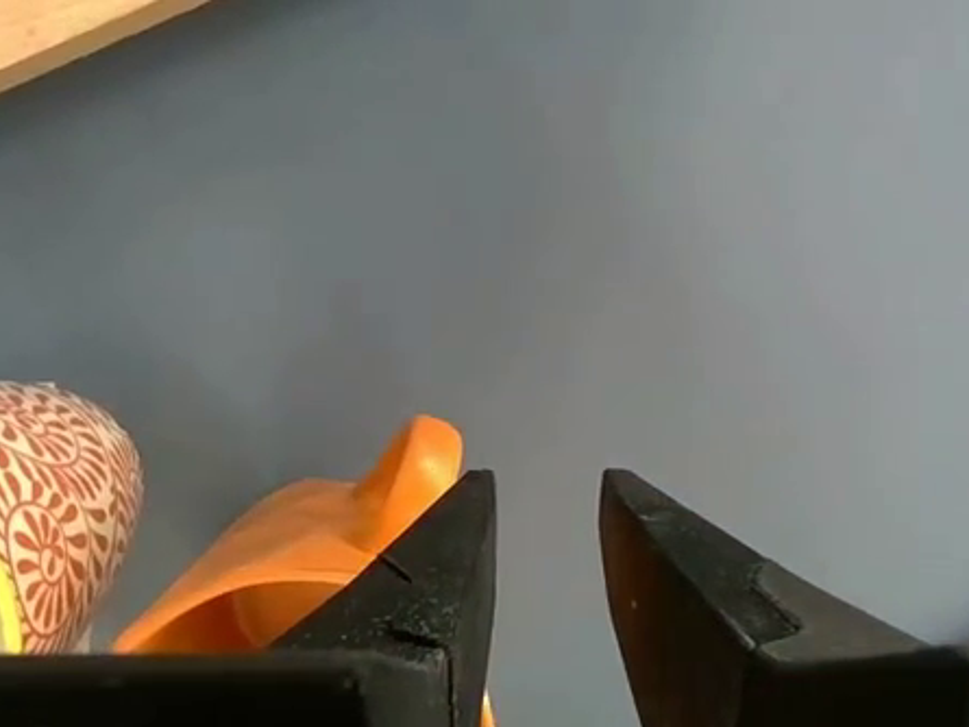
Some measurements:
- Vertical fingertip aim correction toward the orange mug @ <314, 532> (wrist cam): down
- the orange mug @ <314, 532> sideways distance from gripper (cm; count left as positive): 5.4
- the orange mug @ <314, 532> depth along approach from the jaw tips (cm): 4.9
